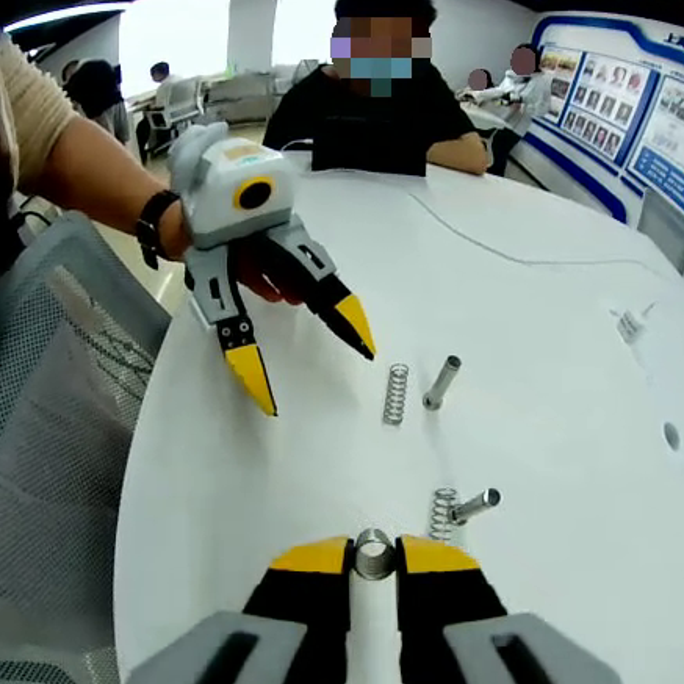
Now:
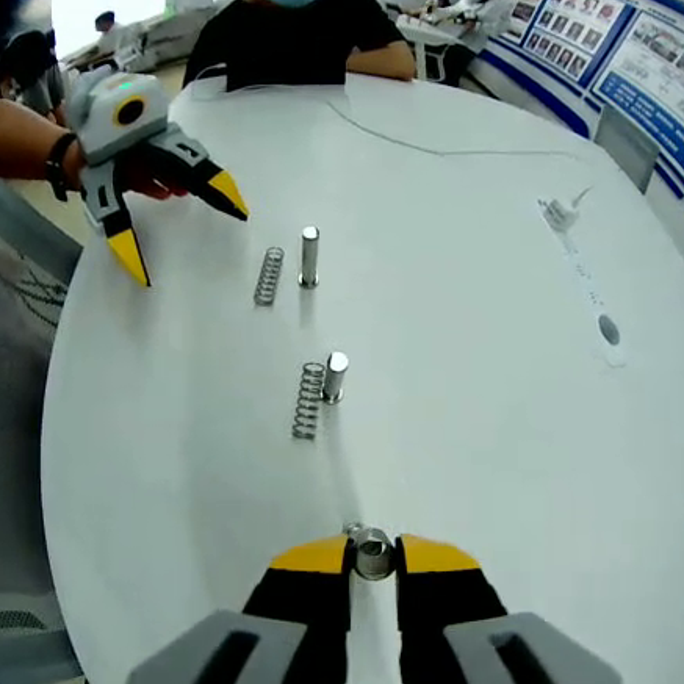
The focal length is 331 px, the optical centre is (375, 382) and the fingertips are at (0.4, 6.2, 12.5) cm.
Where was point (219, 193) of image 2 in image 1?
[346, 321]
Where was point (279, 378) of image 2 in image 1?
[411, 501]
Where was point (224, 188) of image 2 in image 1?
[352, 317]
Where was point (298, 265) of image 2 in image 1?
[420, 384]
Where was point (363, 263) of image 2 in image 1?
[480, 386]
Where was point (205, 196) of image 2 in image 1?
[327, 318]
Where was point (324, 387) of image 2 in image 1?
[455, 512]
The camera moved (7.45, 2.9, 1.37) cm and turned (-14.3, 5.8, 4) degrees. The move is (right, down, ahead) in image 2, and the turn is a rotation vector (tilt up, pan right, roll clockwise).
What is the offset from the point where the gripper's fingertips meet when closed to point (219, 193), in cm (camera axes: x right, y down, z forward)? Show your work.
Same point in image 1: (346, 321)
Lens distortion: too large to triangulate
Estimated depth ≈ 20.5 cm
Right of the camera ≈ -12.0 cm
Down from the camera ≈ -14.6 cm
Offset = (right, down, depth) - fingertips = (-12.0, -14.6, 20.5) - (0.4, 6.2, 12.5) = (-12.4, -20.8, 8.0) cm
Between the fingers? no
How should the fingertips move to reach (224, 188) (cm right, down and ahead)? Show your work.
Same point in image 1: (352, 317)
Lens distortion: too large to triangulate
Estimated depth ≈ 20.6 cm
Right of the camera ≈ -11.7 cm
Down from the camera ≈ -15.1 cm
Offset = (right, down, depth) - fingertips = (-11.7, -15.1, 20.6) - (0.4, 6.2, 12.5) = (-12.1, -21.3, 8.1) cm
Between the fingers? no
